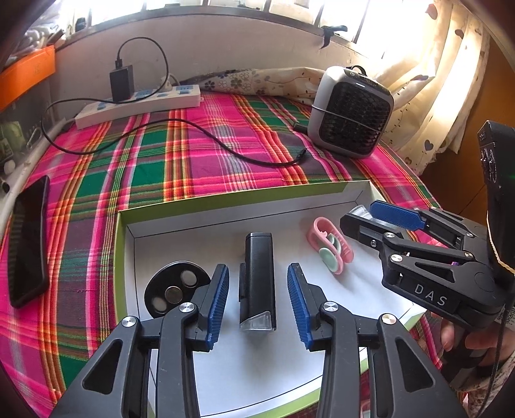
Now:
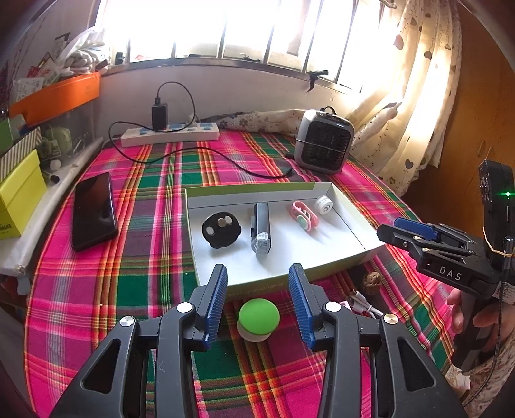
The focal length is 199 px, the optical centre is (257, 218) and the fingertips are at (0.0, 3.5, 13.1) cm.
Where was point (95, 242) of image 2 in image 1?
[32, 296]
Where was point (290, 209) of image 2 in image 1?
[308, 232]
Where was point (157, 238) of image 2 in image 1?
[93, 297]
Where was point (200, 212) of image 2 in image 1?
[156, 243]
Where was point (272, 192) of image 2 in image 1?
[279, 201]
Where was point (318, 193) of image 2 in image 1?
[349, 196]
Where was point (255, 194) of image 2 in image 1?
[249, 206]
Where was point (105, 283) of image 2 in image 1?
[49, 362]
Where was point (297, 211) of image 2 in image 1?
[320, 238]
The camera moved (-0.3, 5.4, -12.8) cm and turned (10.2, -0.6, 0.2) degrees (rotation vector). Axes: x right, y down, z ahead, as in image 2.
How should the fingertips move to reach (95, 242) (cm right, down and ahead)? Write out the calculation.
Same point in image 1: (32, 296)
Lens distortion: too large to triangulate
Estimated depth ≈ 18.8 cm
Right of the camera ≈ -20.4 cm
Down from the camera ≈ 3.1 cm
Offset = (right, down, depth) − fingertips = (-20.4, 3.1, 18.8) − (0.0, 3.5, 13.1) = (-20.4, -0.4, 5.7) cm
If I closed now, would that point be between the fingertips? no
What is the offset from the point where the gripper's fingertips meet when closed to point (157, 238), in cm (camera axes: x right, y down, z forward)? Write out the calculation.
Same point in image 1: (93, 297)
Lens distortion: too large to triangulate
Estimated depth ≈ 22.1 cm
Right of the camera ≈ -12.2 cm
Down from the camera ≈ 2.4 cm
Offset = (right, down, depth) − fingertips = (-12.2, 2.4, 22.1) − (0.0, 3.5, 13.1) = (-12.2, -1.1, 9.0) cm
If I closed now, would that point be between the fingertips? no
